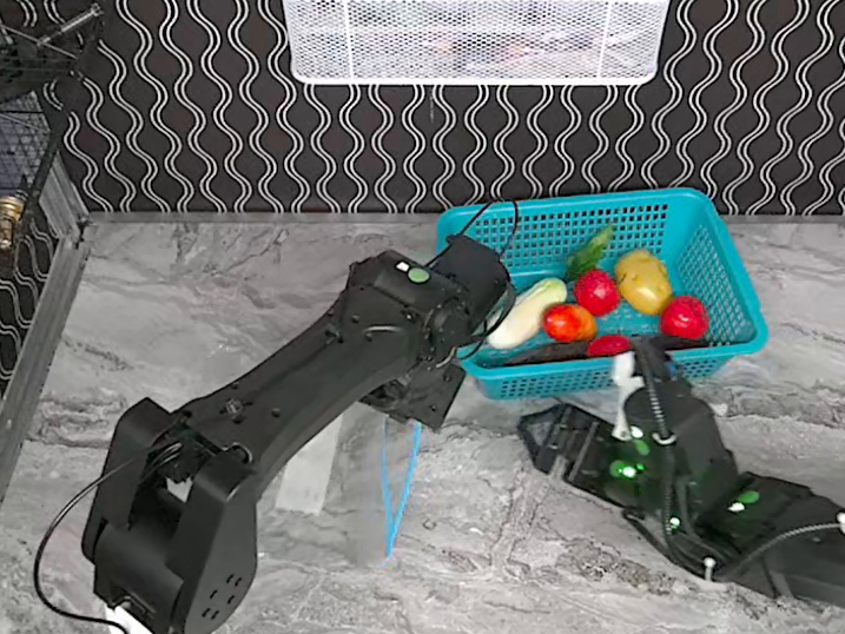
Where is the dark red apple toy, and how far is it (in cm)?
(598, 294), 107.8 cm
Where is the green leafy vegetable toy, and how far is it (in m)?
(587, 259), 1.116 m
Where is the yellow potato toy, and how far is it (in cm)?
(641, 281), 110.3 cm
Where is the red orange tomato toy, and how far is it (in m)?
(565, 322), 1.045 m
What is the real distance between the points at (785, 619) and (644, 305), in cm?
39.1
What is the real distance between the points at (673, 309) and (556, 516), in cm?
29.2
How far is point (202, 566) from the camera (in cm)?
50.1
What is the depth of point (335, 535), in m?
0.94
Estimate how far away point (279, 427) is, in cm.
53.7
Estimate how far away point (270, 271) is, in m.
1.17
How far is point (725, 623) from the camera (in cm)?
88.3
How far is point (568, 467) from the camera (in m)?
0.78
